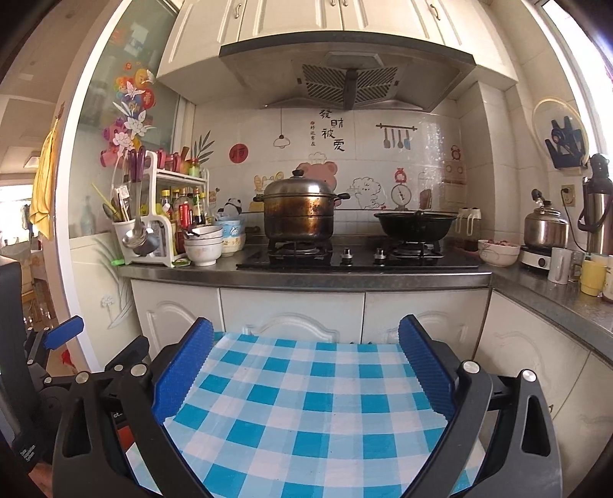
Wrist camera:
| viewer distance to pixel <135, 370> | 2.5 in |
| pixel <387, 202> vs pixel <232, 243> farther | Pixel <387, 202> |
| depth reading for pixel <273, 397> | 16.2 in |
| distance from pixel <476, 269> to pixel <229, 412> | 28.5 in |
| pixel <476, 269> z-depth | 22.3 in |
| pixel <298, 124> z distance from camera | 40.7 in |
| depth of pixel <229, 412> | 13.9 in |
